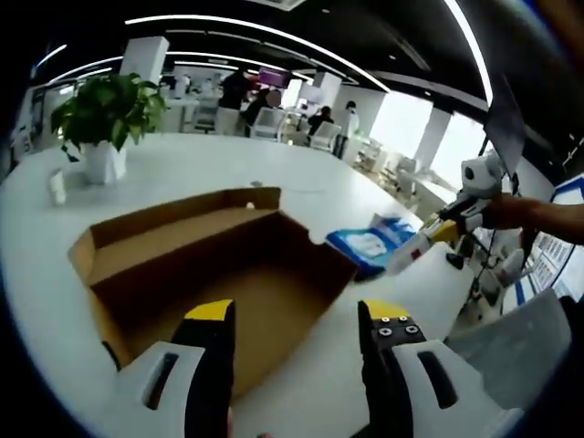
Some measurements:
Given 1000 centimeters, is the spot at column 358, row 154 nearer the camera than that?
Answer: yes
